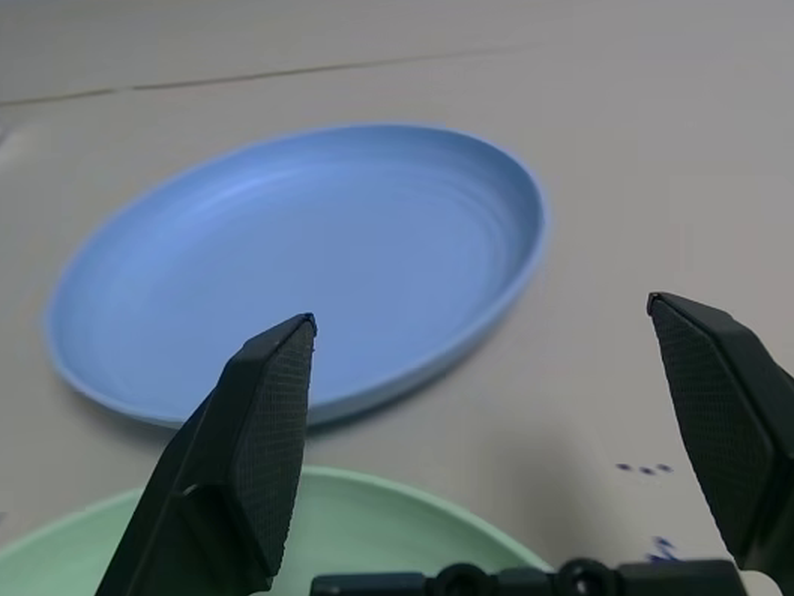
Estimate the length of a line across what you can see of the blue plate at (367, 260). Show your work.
Physical span ≈ 19.1 cm
Edges: (49, 352), (544, 210)
Apparent span = √((544 - 49)² + (352 - 210)²) = 515 px
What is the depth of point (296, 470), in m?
0.107
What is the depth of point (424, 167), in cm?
29.0
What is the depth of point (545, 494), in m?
0.171
